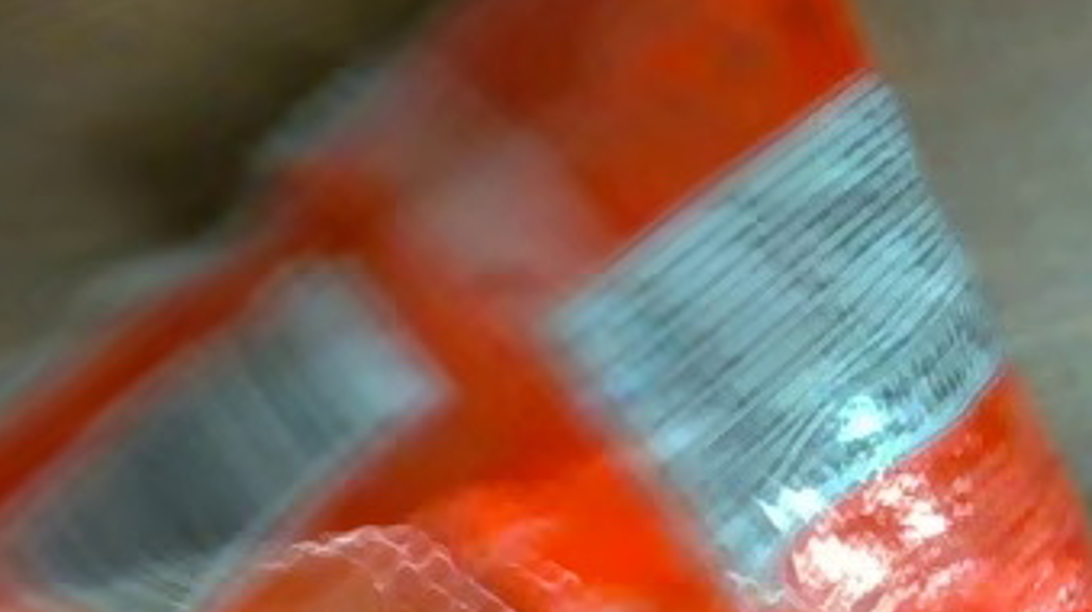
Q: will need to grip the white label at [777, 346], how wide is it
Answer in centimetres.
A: About 3.6 cm
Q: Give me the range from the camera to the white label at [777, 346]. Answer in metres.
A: About 0.093 m
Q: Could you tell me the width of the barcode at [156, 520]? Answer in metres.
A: About 0.016 m
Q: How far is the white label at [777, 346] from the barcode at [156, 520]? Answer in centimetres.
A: About 5.7 cm
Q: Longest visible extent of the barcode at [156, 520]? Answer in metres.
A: About 0.039 m
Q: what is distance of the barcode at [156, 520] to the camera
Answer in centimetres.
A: About 9.3 cm
